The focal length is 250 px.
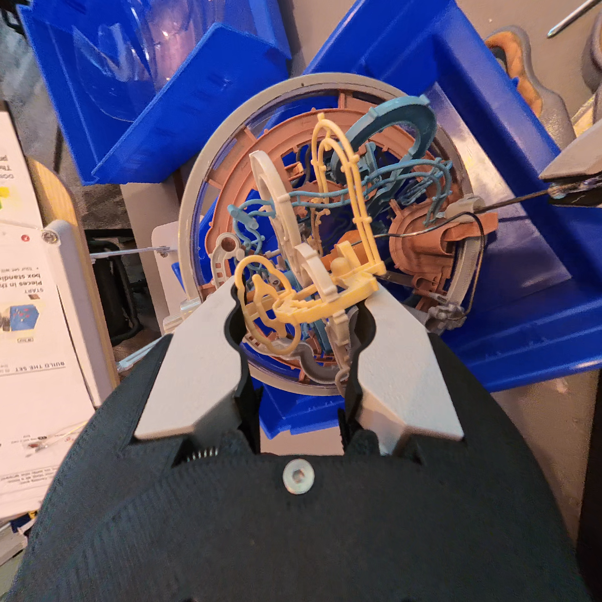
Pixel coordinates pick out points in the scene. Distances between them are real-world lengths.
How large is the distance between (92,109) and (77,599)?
0.497 m

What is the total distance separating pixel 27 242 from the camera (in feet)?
0.773

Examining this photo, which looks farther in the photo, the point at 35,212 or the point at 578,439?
the point at 35,212

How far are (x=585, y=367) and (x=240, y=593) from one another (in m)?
0.197

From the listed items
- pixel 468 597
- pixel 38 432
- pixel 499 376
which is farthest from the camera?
pixel 38 432

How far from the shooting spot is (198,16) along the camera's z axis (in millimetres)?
257

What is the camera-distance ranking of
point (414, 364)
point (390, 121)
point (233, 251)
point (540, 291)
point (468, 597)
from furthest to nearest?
point (540, 291) → point (233, 251) → point (390, 121) → point (414, 364) → point (468, 597)

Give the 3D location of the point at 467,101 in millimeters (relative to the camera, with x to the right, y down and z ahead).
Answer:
(114, -137, 173)

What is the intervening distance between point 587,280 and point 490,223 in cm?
8.6

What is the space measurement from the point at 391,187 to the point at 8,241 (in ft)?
1.100

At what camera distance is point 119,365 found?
32.5cm

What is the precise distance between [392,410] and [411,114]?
0.423 ft

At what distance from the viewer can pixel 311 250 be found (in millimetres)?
103

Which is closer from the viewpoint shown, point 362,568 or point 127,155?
point 362,568

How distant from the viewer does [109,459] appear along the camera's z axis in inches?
2.18

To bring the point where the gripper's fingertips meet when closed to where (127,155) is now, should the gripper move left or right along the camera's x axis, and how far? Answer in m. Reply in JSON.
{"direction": "left", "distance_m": 0.201}

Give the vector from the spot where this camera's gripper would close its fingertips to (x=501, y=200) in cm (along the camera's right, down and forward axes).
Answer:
(15.6, -6.3, 4.5)

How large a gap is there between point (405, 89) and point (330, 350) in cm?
20.3

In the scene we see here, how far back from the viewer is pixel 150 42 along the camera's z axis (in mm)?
276

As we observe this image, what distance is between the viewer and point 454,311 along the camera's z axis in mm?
167

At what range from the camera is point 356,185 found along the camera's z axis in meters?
0.102

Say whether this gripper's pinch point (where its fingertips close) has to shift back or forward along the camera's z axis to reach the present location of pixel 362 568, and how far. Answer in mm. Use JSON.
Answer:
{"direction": "back", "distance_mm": 113}

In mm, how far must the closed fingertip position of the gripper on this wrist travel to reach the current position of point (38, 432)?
357

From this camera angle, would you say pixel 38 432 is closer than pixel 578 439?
No

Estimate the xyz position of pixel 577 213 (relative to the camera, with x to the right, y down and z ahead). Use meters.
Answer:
(0.163, -0.052, 0.149)

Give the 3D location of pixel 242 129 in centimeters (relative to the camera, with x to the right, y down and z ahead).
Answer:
(-3.4, -9.9, 14.6)

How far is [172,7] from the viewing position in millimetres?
262
